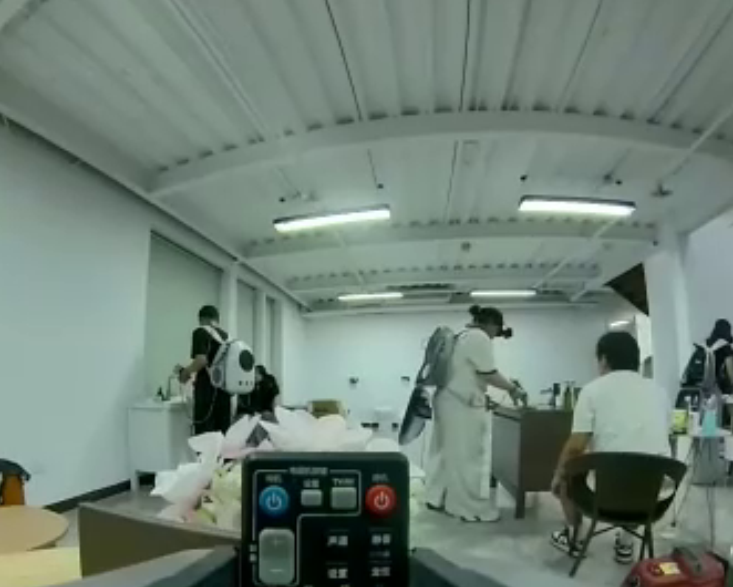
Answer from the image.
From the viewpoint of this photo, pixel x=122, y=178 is 2460 millimetres away.
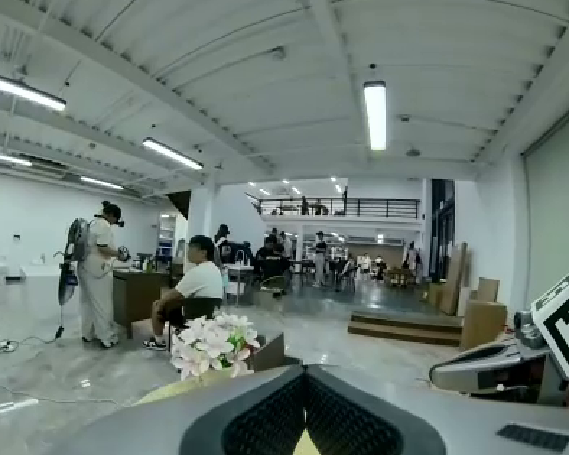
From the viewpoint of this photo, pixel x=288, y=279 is 3991 millimetres away.
